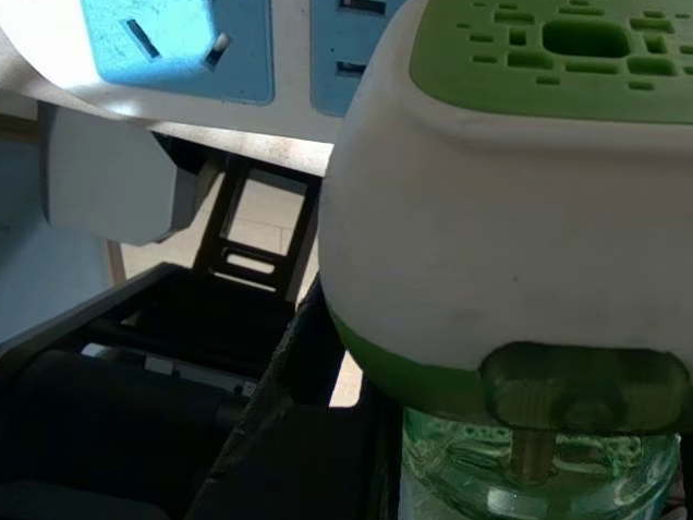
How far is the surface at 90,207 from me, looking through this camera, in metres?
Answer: ~1.049m
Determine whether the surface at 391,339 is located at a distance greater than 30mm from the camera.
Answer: yes
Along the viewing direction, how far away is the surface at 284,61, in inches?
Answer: ~6.5in
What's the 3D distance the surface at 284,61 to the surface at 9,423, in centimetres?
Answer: ~33.0cm
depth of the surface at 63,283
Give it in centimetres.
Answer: ~115.5cm
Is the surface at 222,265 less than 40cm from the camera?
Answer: no
